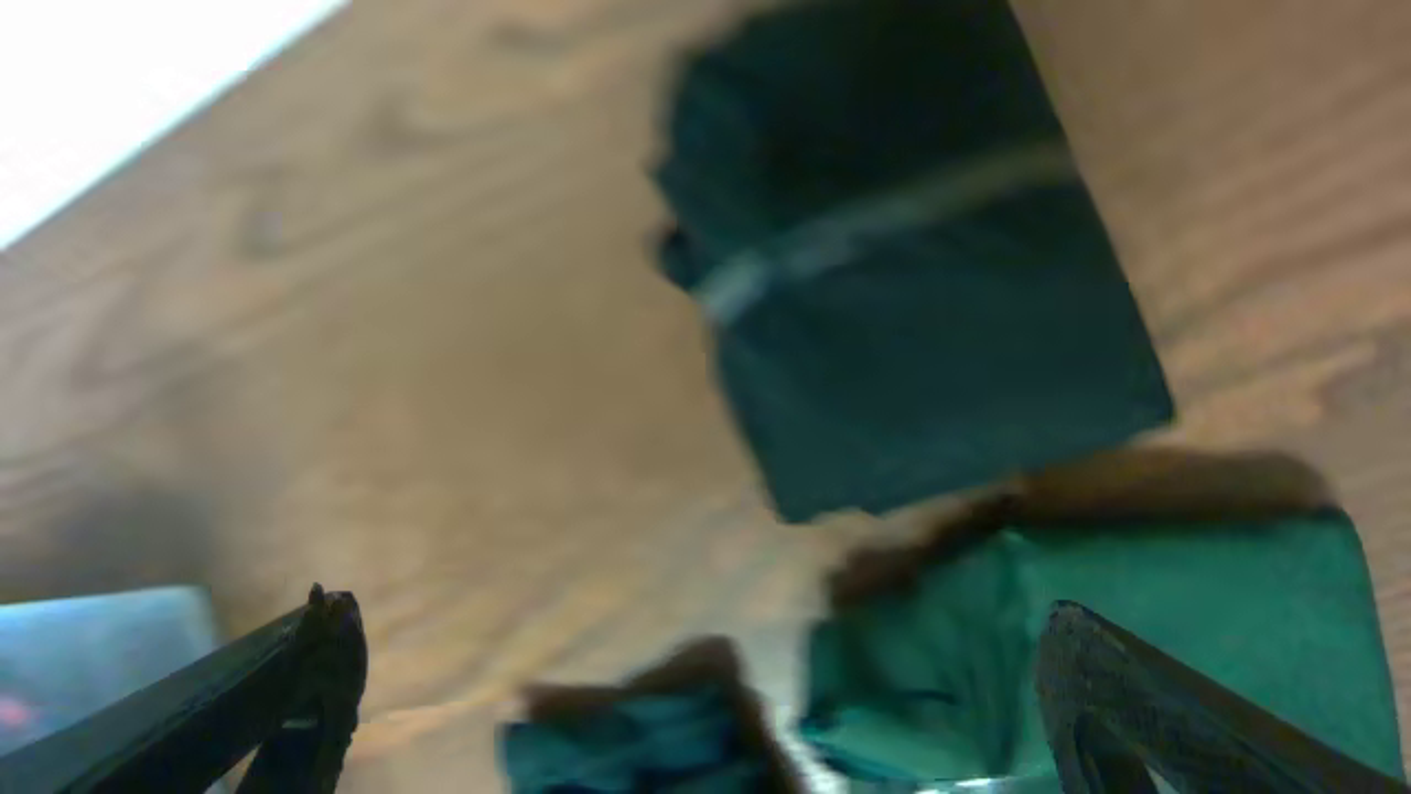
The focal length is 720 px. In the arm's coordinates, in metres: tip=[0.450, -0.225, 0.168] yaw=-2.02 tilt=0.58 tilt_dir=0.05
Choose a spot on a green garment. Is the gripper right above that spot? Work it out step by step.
Green garment: at (1242, 594)
Going straight down, the gripper lands at: (846, 521)
Gap right in the picture ≈ 0.113 m
Gap up in the picture ≈ -0.013 m
Picture right, in the arm's axes = (cos(yaw), sin(yaw)) = (cos(-2.02), sin(-2.02)) = (-0.434, -0.901)
Picture up, in the arm's axes = (-sin(yaw), cos(yaw)) = (0.901, -0.434)
Move = gap right * picture right + gap up * picture up = 0.113 * (-0.434, -0.901) + (-0.013) * (0.901, -0.434) = (-0.061, -0.096) m
Target = tip + move = (0.450, -0.225) + (-0.061, -0.096) = (0.389, -0.321) m
Length of the move = sqrt((-0.061)^2 + (-0.096)^2) = 0.114 m
Lined up (within 0.02 m)? 0.114 >= 0.02, so no
